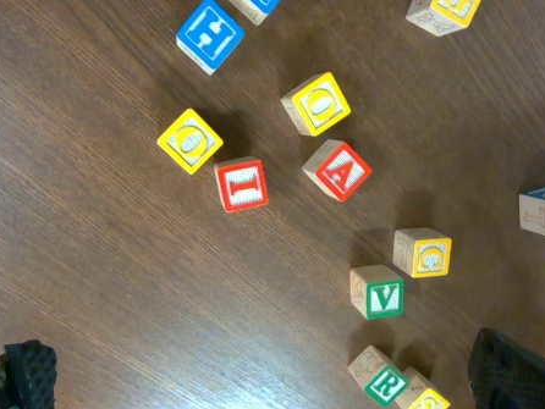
- the yellow-faced cube @ (191, 142) in-plane TCP correction: left: 36mm; up: 7mm
- end effector advance needed to reach the yellow-faced cube @ (191, 142): 175mm
